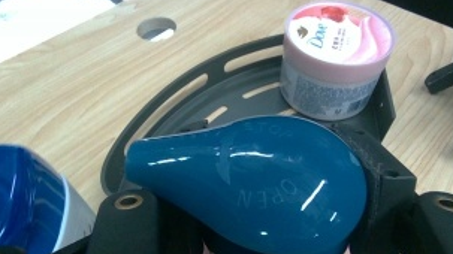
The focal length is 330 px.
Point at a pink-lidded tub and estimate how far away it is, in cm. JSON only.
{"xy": [338, 38], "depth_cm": 27.8}
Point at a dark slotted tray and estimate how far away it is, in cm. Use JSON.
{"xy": [235, 94], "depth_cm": 33.5}
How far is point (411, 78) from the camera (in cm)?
35.4
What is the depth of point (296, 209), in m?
0.066
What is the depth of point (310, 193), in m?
0.068
